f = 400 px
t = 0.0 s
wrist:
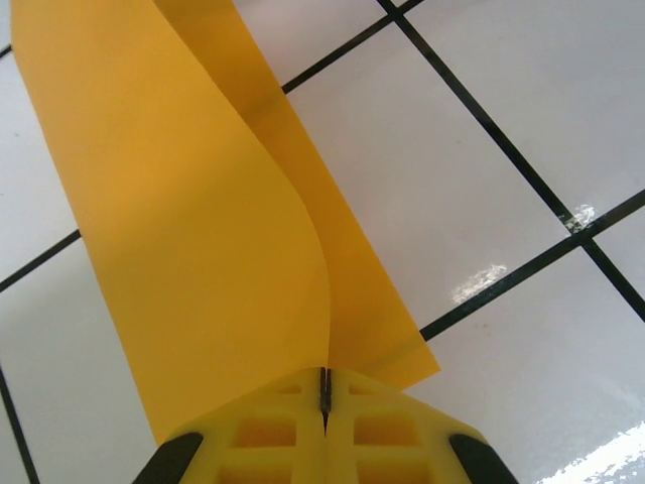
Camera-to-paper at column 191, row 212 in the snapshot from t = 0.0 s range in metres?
Looks like 0.138 metres.

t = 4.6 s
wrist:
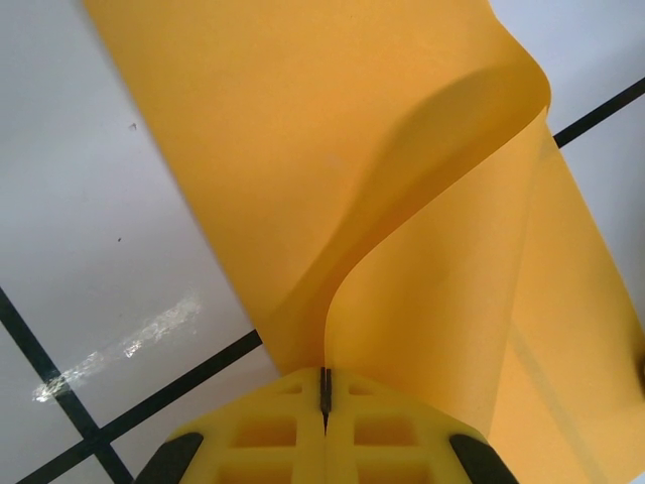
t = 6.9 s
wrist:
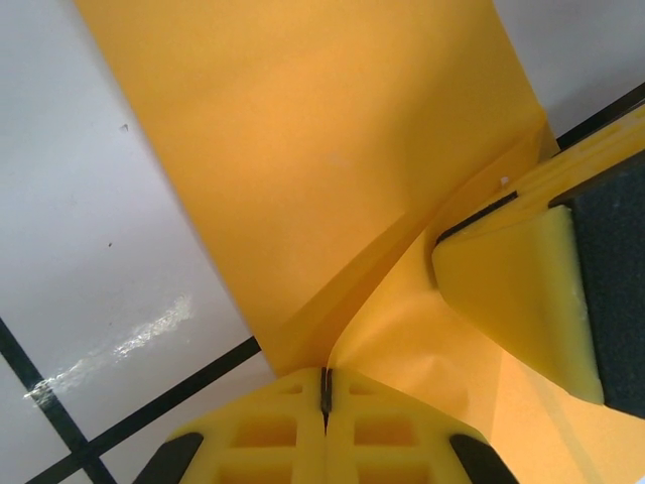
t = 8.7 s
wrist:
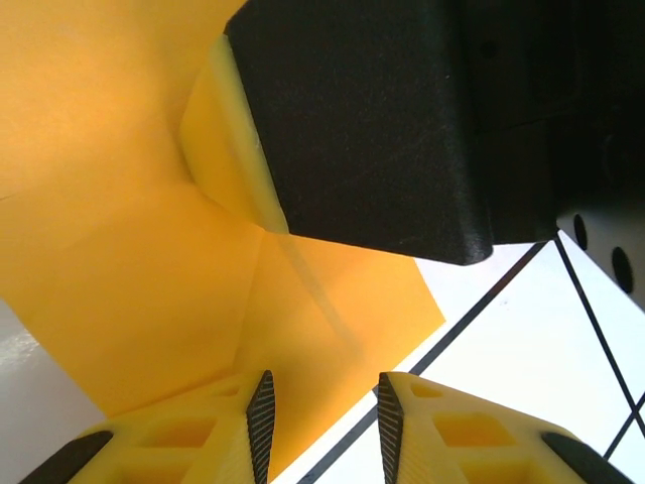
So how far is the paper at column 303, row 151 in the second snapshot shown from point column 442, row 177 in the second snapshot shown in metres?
0.037 metres or so.

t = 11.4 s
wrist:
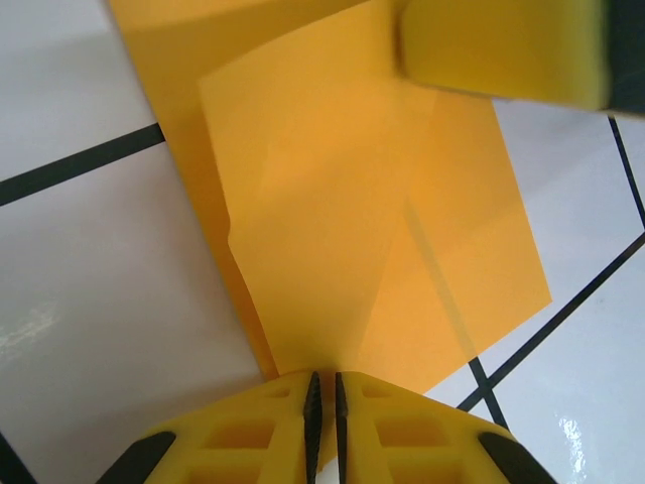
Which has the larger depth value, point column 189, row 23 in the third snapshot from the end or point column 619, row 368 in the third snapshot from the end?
The farther one is point column 189, row 23 in the third snapshot from the end.

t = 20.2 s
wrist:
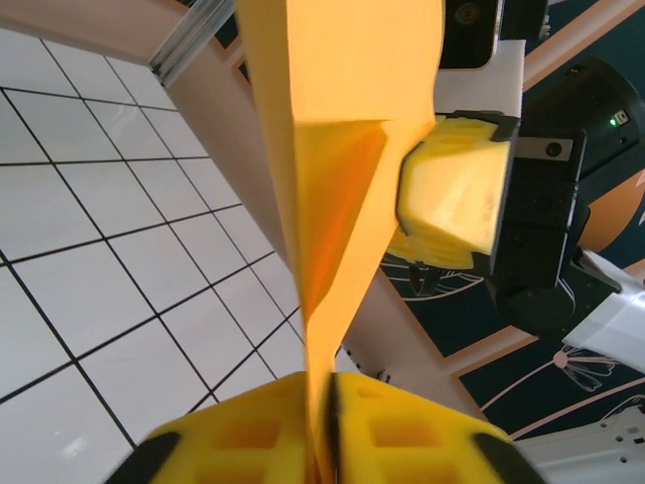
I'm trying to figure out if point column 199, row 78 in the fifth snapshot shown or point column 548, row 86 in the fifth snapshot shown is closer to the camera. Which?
It looks like point column 548, row 86 in the fifth snapshot shown is nearer.

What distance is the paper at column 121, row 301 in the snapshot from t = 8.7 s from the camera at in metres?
About 0.095 metres.

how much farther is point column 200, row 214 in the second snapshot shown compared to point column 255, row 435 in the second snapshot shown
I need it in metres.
About 0.024 metres.

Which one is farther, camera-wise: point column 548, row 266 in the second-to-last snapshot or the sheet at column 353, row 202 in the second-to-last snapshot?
point column 548, row 266 in the second-to-last snapshot

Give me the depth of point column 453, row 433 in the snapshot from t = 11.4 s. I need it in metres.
It's roughly 0.063 metres from the lens.

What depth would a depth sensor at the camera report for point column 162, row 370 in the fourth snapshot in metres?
0.099 metres, roughly.

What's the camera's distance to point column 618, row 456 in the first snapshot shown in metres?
Point column 618, row 456 in the first snapshot shown sits about 0.108 metres away.

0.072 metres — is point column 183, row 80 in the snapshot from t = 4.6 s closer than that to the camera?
no

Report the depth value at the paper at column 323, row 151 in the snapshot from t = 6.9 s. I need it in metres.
Approximately 0.096 metres.

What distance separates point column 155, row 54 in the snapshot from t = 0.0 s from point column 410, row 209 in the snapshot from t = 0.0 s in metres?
Estimated: 0.112 metres.

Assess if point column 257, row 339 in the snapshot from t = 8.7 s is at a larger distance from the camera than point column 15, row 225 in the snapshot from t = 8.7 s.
yes

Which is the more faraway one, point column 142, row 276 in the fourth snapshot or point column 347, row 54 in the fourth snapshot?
Point column 142, row 276 in the fourth snapshot lies farther out.

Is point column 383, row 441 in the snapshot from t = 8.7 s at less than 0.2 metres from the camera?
yes

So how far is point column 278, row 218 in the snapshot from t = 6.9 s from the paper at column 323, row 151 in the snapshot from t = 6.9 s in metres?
I get 0.019 metres.

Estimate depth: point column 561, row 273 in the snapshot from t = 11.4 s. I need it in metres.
Maybe 0.132 metres.

